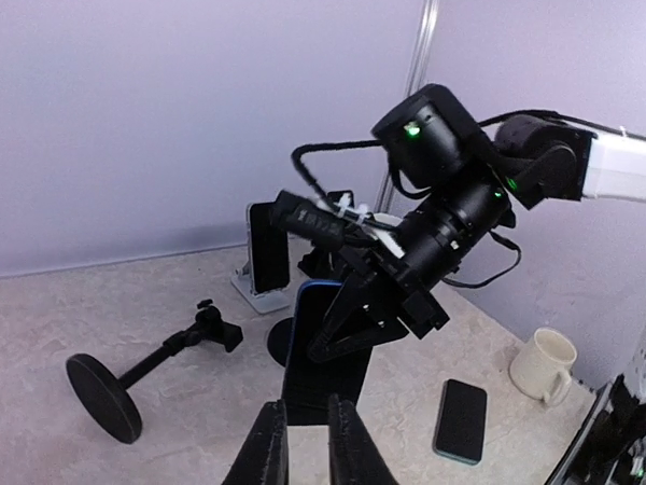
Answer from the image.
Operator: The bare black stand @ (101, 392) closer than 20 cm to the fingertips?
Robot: Nope.
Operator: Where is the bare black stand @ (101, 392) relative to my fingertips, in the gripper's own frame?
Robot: Left 19.9 cm; down 19.8 cm; forward 15.0 cm.
